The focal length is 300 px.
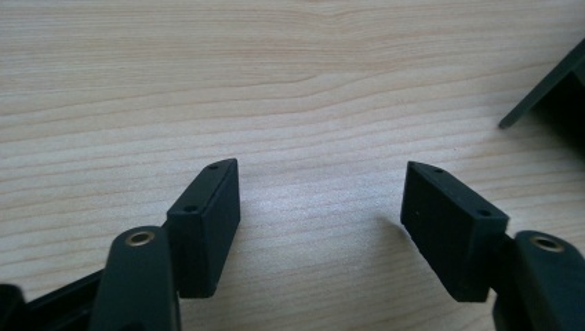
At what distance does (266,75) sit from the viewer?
14.5 centimetres

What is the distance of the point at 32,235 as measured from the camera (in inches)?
4.02

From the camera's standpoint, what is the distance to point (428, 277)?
0.102 meters

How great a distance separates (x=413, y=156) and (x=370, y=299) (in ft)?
0.200

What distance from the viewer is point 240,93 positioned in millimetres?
139

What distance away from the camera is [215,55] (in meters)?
0.151

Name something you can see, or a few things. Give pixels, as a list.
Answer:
- wire basket (551, 86)

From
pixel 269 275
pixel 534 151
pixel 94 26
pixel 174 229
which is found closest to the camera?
pixel 174 229

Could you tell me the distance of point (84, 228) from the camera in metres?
0.104

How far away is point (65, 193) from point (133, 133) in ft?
0.109

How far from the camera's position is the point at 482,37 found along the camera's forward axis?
0.558 ft

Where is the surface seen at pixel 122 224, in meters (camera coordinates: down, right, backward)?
(0.021, -0.061, -0.106)

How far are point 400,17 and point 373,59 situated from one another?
44 mm

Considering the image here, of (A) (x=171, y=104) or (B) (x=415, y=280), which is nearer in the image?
(B) (x=415, y=280)

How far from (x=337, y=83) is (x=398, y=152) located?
0.148ft

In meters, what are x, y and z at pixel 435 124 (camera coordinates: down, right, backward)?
(-0.019, 0.064, -0.135)

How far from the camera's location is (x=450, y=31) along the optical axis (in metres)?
0.171

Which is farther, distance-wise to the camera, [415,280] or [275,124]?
[275,124]
